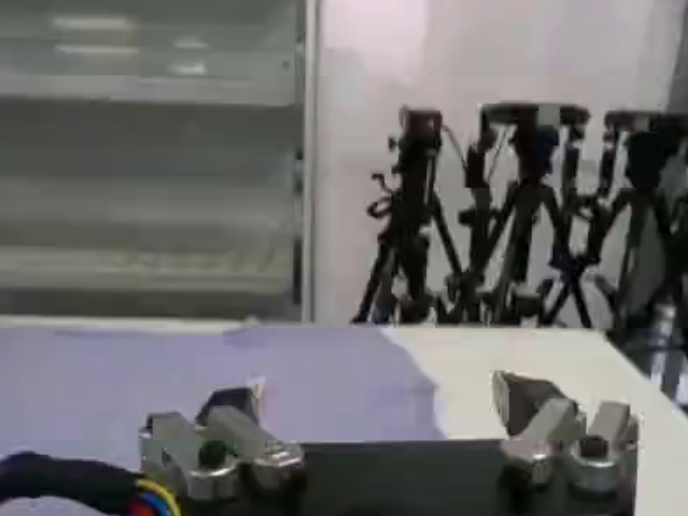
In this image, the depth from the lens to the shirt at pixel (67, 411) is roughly 1.9 feet.
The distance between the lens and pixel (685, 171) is 4.4 feet.
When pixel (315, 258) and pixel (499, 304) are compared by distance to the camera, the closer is pixel (499, 304).
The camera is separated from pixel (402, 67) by 5.1 feet.
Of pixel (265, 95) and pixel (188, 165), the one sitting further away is pixel (188, 165).
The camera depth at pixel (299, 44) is 4.4 feet.
